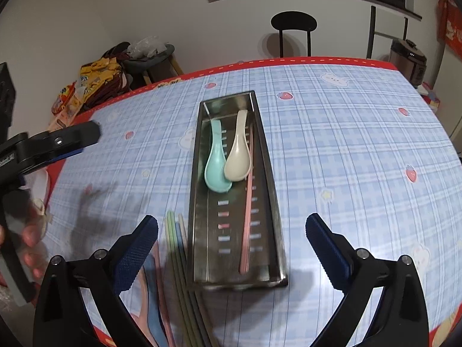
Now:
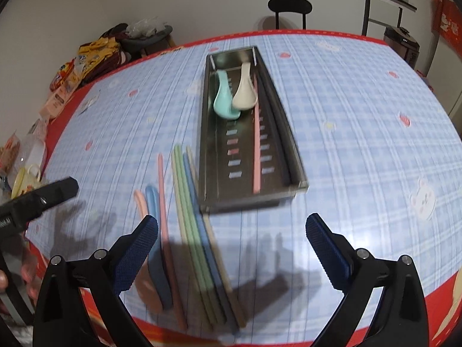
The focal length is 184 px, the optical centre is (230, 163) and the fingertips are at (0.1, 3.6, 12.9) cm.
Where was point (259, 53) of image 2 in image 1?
[256, 100]
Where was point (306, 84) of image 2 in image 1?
[307, 137]
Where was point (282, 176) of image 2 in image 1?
[269, 256]
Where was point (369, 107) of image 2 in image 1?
[374, 164]
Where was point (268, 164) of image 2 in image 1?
[256, 243]
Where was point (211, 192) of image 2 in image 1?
[201, 272]
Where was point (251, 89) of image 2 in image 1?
[246, 150]
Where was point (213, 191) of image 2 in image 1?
[203, 270]
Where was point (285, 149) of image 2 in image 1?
[273, 226]
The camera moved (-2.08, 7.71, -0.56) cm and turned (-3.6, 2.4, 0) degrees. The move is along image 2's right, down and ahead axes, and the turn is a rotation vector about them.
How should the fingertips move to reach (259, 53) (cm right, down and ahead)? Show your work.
In image 1: (256, 100)
Lens distortion: too large to triangulate
Estimated depth ≈ 27.1 cm
Right of the camera ≈ 4.8 cm
Down from the camera ≈ -18.6 cm
Offset = (right, down, depth) - fingertips = (4.8, -18.6, 27.1) - (0.1, 3.6, 12.9) = (4.7, -22.2, 14.2) cm
Would the fingertips close on that exact spot? no
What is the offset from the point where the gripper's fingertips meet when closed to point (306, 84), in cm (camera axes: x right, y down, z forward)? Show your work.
In image 1: (307, 137)
Lens distortion: too large to triangulate
Estimated depth ≈ 26.8 cm
Right of the camera ≈ 12.6 cm
Down from the camera ≈ -13.1 cm
Offset = (right, down, depth) - fingertips = (12.6, -13.1, 26.8) - (0.1, 3.6, 12.9) = (12.5, -16.7, 13.9) cm
Would the fingertips close on that exact spot? no
